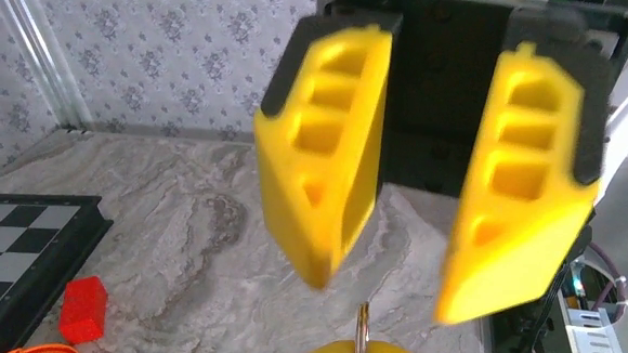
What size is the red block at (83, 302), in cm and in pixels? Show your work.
Physical size ≈ 6.4 cm
Edges: (79, 342), (86, 278)
Size in the image = √((86 − 79)² + (342 − 278)²) = 64 px
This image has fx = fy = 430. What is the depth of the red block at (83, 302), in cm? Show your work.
Depth = focal length × physical size ÷ size in the image = 430 × 6.4 ÷ 64 = 43.0 cm
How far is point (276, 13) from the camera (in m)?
0.639
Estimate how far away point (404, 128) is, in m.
0.145
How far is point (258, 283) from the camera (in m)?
0.467
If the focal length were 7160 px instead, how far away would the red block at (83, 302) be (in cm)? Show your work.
Depth = focal length × physical size ÷ size in the image = 7160 × 6.4 ÷ 64 = 716.0 cm
